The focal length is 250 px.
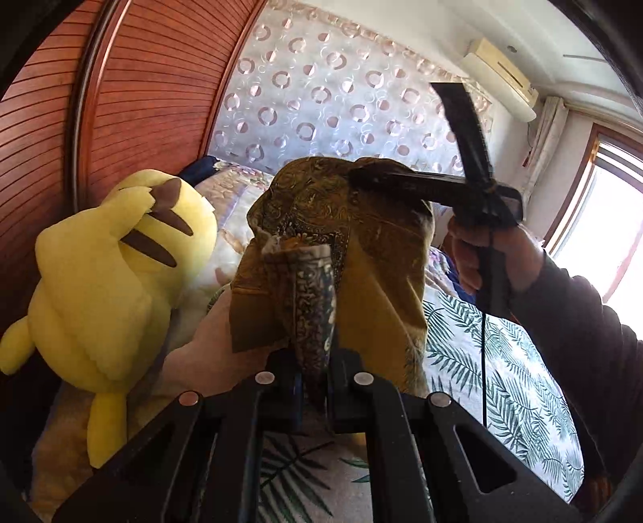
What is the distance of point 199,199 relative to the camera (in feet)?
1.184

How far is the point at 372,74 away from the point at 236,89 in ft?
3.286

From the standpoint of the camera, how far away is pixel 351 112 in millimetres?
1547

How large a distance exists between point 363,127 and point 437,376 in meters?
1.842

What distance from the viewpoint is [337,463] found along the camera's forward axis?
0.126m

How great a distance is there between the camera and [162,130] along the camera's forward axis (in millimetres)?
510

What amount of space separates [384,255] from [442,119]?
79.94 inches

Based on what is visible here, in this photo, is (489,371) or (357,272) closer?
(357,272)

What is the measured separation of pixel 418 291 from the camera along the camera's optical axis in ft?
0.529

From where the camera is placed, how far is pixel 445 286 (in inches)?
43.31

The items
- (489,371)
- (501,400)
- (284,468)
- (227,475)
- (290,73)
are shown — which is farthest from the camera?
(290,73)

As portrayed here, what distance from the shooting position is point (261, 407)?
0.067 m

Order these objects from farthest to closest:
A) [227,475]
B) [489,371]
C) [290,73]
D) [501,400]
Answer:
[290,73] > [489,371] > [501,400] > [227,475]

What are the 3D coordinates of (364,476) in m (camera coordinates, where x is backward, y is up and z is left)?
(-0.123, -0.140, -0.034)

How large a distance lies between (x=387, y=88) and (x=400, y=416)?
1.998m

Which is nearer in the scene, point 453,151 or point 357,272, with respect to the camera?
point 357,272

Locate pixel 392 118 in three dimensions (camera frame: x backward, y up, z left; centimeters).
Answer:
(-155.5, 114.9, -58.4)

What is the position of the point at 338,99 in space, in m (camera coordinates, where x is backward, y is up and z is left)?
(-1.488, 1.239, -0.177)

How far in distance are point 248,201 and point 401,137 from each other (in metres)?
1.431

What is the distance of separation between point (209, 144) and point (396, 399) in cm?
116.5

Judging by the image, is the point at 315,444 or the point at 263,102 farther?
the point at 263,102

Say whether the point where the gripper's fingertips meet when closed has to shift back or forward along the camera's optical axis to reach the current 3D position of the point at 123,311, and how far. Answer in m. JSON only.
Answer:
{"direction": "forward", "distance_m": 0.061}

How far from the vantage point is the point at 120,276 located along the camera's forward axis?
0.657 ft

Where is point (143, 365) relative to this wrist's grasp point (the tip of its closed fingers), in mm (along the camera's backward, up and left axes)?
(-88, -73, 194)

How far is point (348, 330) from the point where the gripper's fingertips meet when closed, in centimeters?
2.7

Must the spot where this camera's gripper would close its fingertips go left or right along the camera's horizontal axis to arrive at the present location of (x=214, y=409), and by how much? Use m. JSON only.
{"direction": "left", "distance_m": 0.031}

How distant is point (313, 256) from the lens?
0.254 feet
